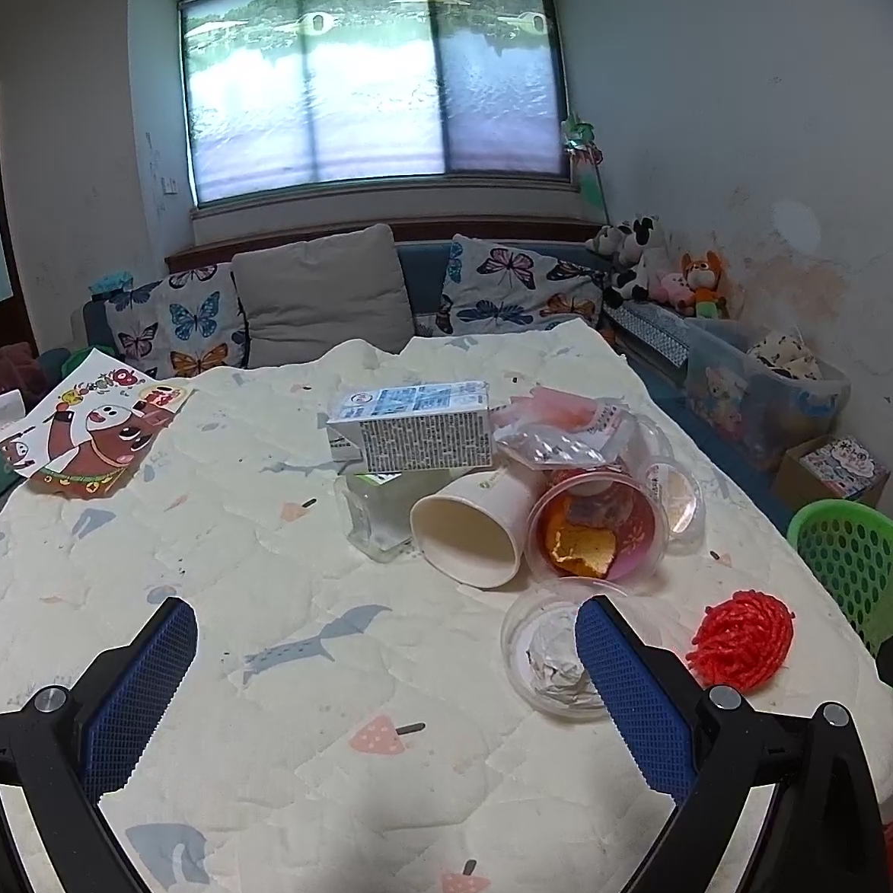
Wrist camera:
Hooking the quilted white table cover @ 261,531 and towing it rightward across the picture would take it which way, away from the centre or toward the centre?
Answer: toward the centre
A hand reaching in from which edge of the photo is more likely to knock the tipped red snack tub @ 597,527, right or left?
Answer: right
